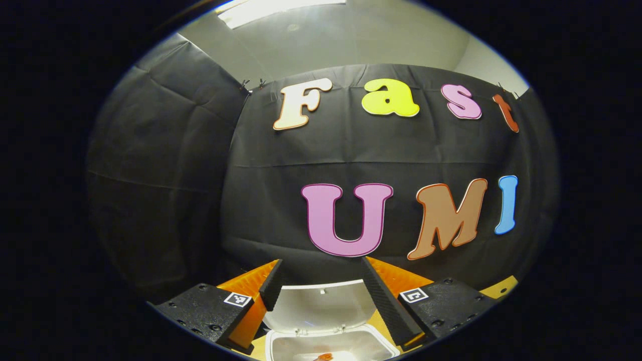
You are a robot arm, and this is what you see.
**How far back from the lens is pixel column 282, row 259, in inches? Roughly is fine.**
22in

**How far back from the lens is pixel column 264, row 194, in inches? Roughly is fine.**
25in

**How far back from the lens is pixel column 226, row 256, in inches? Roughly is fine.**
23in

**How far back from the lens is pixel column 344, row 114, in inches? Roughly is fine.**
22in

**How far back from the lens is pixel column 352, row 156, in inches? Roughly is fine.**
21in

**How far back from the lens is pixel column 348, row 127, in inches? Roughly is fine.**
21in

